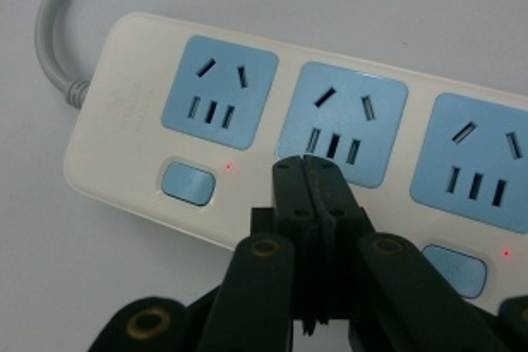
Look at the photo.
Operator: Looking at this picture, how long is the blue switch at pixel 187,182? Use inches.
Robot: 0.7 inches
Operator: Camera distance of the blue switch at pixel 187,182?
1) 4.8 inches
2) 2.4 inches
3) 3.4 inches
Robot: 1)
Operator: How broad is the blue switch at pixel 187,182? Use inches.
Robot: 0.4 inches
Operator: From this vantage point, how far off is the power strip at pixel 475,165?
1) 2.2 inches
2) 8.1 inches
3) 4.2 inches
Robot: 3)
